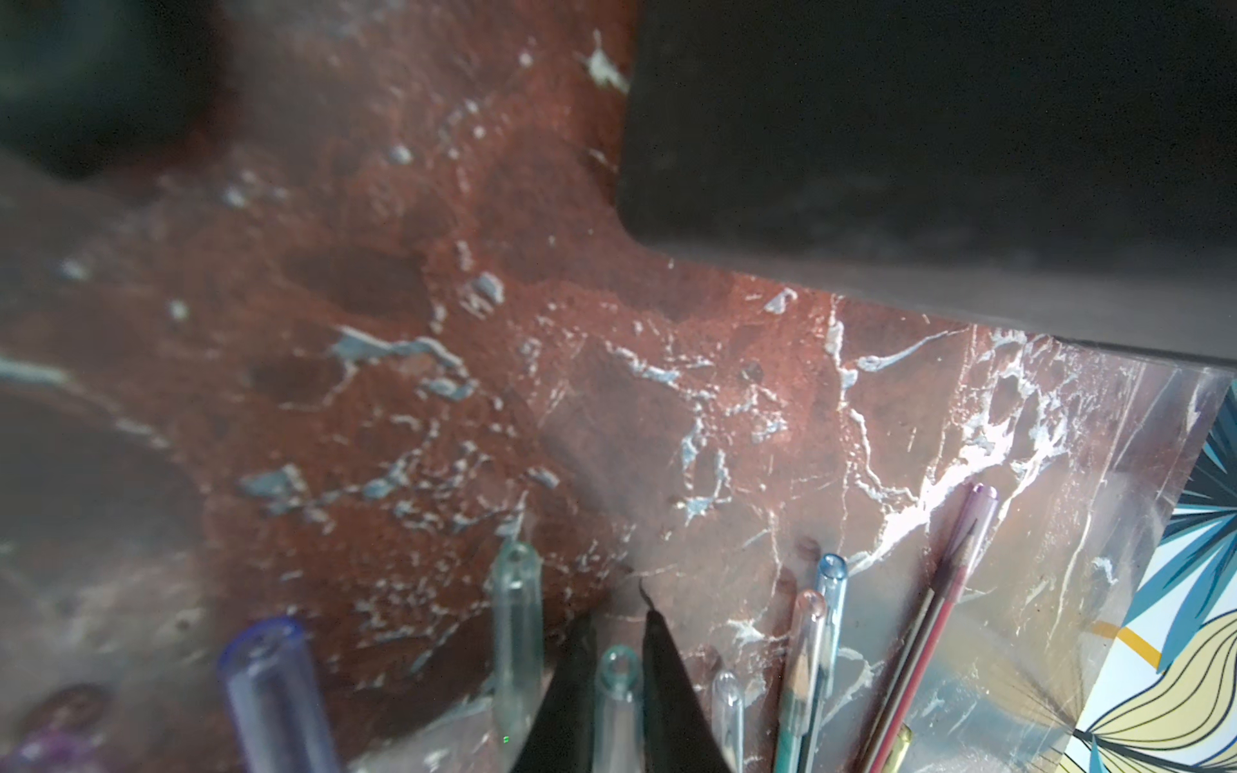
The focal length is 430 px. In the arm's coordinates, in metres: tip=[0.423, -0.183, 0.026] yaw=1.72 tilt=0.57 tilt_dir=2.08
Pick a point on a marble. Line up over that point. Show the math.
Marble: pixel (354, 355)
Spot straight below the gripper: (607, 615)
Offset right in the image ≈ -0.041 m
Offset up in the image ≈ 0.062 m
Image right, in the arm's axes = (cos(yaw), sin(yaw)) = (cos(1.72), sin(1.72)) = (-0.149, 0.989)
Image up, in the arm's axes = (-sin(yaw), cos(yaw)) = (-0.989, -0.149)
Move = offset right · image right + offset up · image up = -0.041 · (-0.149, 0.989) + 0.062 · (-0.989, -0.149) = (-0.055, -0.050) m
Goal = tip + move = (0.423, -0.183) + (-0.055, -0.050) = (0.368, -0.233) m
Length of the move = √((-0.055)² + (-0.050)²) = 0.074 m
Lined up before moving (within 0.02 m)? 0.074 ≥ 0.02, so no
